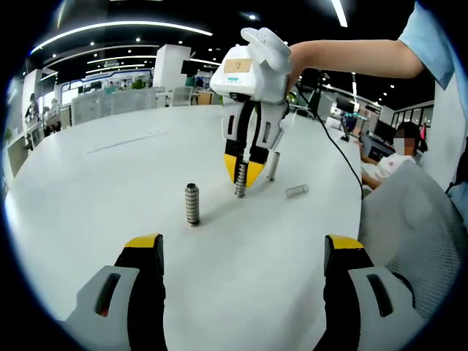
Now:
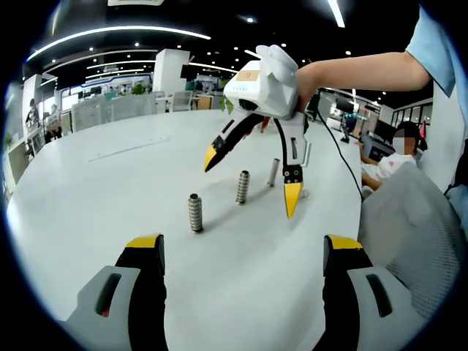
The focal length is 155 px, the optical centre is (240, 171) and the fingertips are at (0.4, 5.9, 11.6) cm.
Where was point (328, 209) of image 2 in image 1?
[328, 205]
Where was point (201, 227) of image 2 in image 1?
[198, 219]
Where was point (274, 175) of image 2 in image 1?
[274, 169]
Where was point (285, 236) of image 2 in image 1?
[284, 232]
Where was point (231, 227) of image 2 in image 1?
[229, 220]
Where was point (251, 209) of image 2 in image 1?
[249, 203]
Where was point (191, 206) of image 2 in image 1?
[188, 196]
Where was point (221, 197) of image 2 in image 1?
[219, 190]
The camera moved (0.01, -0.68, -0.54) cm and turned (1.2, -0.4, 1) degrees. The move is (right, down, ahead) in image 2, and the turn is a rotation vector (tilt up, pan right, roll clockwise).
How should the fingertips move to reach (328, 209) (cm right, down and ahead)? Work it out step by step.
In image 1: (328, 205)
Lens distortion: too large to triangulate
Depth ≈ 25.9 cm
Right of the camera ≈ 17.1 cm
Down from the camera ≈ 7.5 cm
Offset = (right, down, depth) - fingertips = (17.1, 7.5, 25.9) - (0.4, 5.9, 11.6) = (16.7, 1.6, 14.3) cm
Is that point where the fingertips would close? no
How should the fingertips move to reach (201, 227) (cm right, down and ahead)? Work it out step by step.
In image 1: (198, 219)
Lens distortion: small
With the camera's turn undone = (198, 219) rotated by (-1.2, 0.4, -1) degrees = (200, 223)
Parallax in y = 223 - 227 = -4 px, too small to triangulate
Depth ≈ 18.5 cm
Right of the camera ≈ -5.0 cm
Down from the camera ≈ 7.2 cm
Offset = (right, down, depth) - fingertips = (-5.0, 7.2, 18.5) - (0.4, 5.9, 11.6) = (-5.4, 1.3, 6.9) cm
Is that point where the fingertips would close? no
